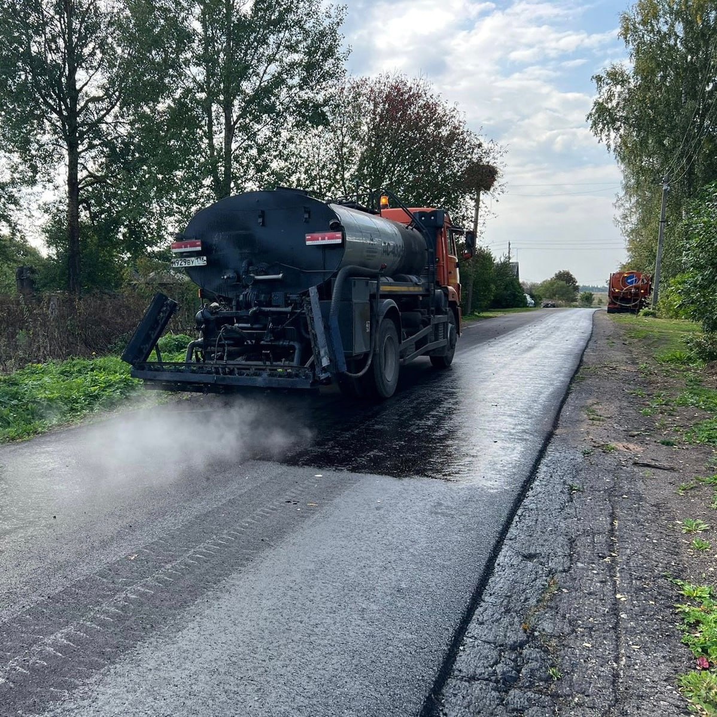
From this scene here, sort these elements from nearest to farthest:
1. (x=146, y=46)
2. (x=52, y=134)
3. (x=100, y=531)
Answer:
1. (x=100, y=531)
2. (x=146, y=46)
3. (x=52, y=134)

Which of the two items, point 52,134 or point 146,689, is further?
point 52,134

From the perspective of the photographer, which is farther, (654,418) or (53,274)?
(53,274)

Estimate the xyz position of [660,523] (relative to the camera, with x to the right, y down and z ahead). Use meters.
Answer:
(2.07, 1.13, 4.24)

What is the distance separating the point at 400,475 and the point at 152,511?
2048 mm

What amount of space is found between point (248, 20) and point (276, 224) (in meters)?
13.6

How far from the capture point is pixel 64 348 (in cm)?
1245

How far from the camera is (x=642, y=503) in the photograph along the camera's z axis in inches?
183

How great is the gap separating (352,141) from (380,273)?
52.3ft

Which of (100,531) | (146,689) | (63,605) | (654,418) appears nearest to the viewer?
(146,689)

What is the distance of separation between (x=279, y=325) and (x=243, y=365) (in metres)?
0.79

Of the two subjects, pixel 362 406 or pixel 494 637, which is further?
pixel 362 406

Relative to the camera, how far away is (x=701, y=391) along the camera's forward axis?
9156mm

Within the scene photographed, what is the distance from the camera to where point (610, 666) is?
8.66ft

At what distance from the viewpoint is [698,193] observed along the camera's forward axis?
86.0 feet

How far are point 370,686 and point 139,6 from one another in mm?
20086

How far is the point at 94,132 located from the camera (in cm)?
2203

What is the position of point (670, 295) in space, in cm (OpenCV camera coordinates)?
(631, -128, 1249)

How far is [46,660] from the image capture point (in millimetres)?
2688

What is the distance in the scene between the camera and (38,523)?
422cm

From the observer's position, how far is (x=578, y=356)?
14070mm

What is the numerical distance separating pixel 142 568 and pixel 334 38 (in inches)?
776

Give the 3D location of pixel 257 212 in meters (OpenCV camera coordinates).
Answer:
(-1.27, -1.84, 7.75)
